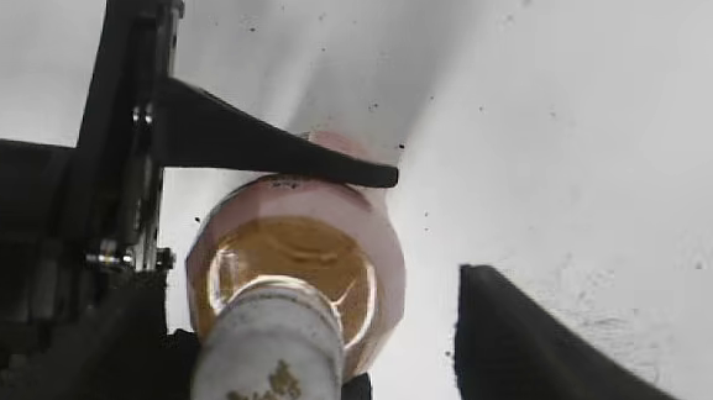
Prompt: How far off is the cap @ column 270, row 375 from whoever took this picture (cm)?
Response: 11.8 cm.

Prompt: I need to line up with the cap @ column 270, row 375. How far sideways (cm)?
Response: Left 0.9 cm.

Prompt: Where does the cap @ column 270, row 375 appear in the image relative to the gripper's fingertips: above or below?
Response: Below.

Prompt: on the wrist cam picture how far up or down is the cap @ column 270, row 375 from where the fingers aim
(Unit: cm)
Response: Down 0.9 cm.

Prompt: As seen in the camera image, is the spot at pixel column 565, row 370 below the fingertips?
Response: Yes.

